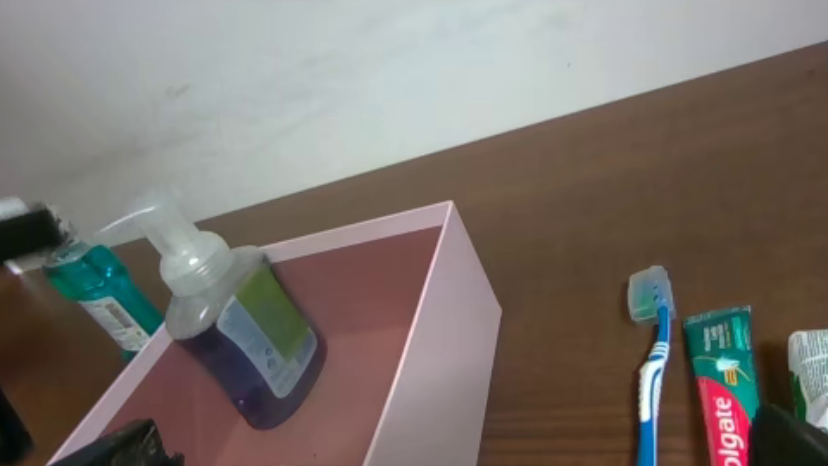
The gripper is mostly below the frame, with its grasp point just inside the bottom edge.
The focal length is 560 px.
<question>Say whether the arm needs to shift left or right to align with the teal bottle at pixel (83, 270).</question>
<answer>Left</answer>
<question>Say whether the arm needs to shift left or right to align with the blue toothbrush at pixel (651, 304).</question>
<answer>Right</answer>
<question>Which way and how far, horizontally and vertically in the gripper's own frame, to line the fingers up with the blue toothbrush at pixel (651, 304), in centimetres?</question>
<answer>Right: 12 cm and down: 9 cm</answer>
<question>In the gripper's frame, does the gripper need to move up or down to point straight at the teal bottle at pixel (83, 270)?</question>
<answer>Down</answer>
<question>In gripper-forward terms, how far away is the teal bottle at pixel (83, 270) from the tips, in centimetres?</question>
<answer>30 cm</answer>
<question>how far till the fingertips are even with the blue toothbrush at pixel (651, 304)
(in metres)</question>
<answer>0.21 m</answer>
